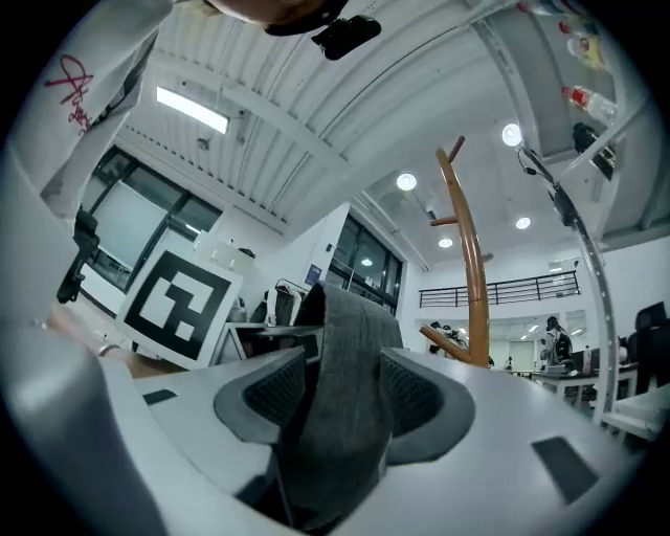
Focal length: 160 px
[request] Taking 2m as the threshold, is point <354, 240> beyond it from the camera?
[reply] Yes
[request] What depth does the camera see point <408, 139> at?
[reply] 1.00m
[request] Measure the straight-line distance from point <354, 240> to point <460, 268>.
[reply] 3.95m
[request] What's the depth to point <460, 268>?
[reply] 4.79m
